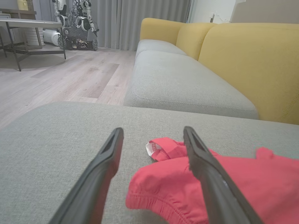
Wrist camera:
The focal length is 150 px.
**Question:** Give the 3D distance separating the table at pixel [15, 24] and the garment at pixel [264, 187]. Give it in m. Leave out the unit.
**Answer:** 2.09

**Question:** What's the camera depth reading for the garment at pixel [264, 187] (m)? Leave out the unit.
**Answer:** 0.16

**Question:** which one closer to camera, the table at pixel [15, 24] or pixel [263, 101]?
**Answer:** pixel [263, 101]

**Question:** depth from camera for pixel [75, 37]
Give it in m. Leave out the unit.
**Answer:** 2.82

**Question:** Pixel [4, 169] and pixel [13, 81]: which is further from the camera?
**Answer:** pixel [13, 81]

**Question:** How far off is pixel [45, 52] from whoever took this picture (m)? Leave out the unit.
**Answer:** 1.99

**Question:** What is the distance between the camera and pixel [238, 180] (m)? Leave out the unit.
**Answer:** 0.17

**Question:** What's the z-distance of pixel [153, 29] from the camera (m)? Leave out the unit.
**Answer:** 2.61

